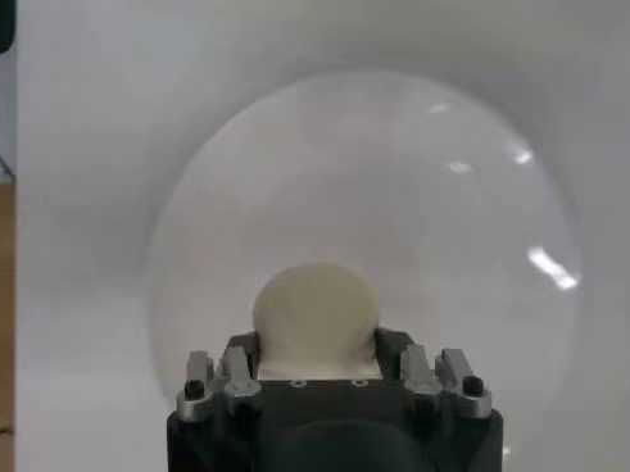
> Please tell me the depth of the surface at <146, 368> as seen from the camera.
11.9 inches
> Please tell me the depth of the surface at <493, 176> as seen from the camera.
12.4 inches
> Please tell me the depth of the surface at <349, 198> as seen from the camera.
12.2 inches
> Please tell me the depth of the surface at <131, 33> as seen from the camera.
11.3 inches
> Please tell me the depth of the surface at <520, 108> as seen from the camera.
13.3 inches
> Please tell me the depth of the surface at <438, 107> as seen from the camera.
11.8 inches
